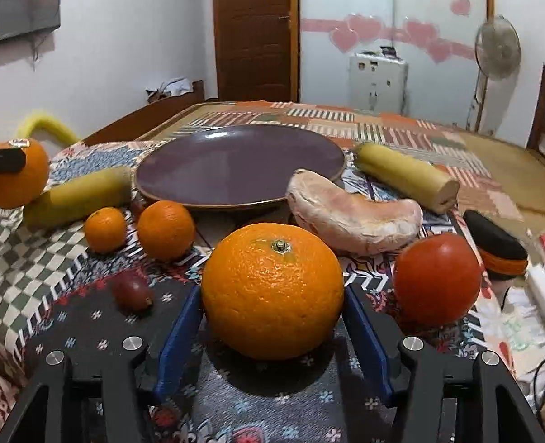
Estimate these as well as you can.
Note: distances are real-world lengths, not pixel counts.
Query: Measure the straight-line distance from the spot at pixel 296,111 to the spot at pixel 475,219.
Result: 98.2cm
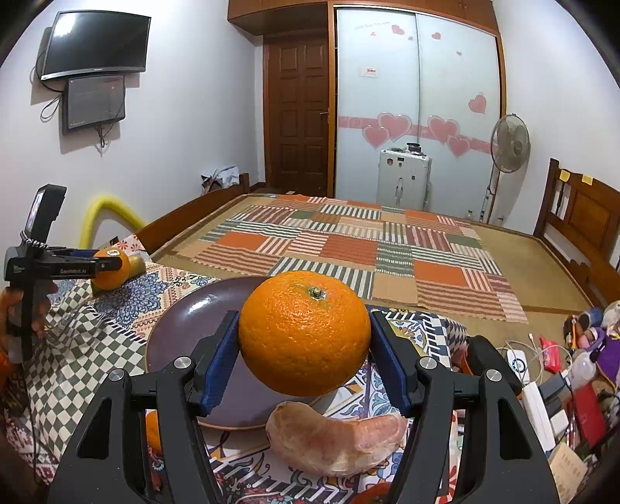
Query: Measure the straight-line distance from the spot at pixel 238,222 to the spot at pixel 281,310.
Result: 97.8cm
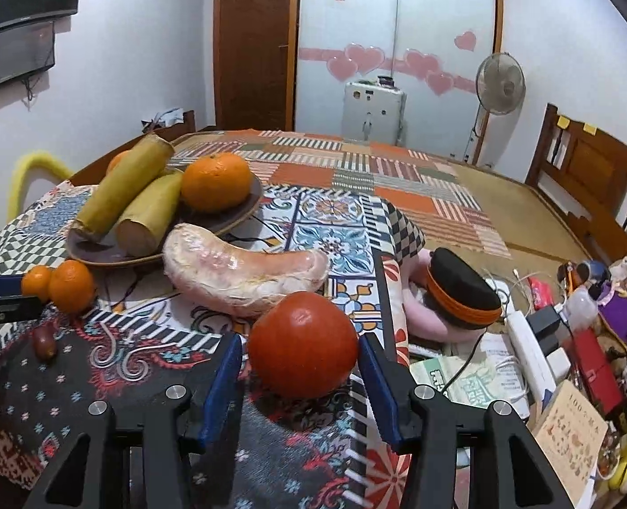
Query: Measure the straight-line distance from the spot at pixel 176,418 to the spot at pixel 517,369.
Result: 46.1cm
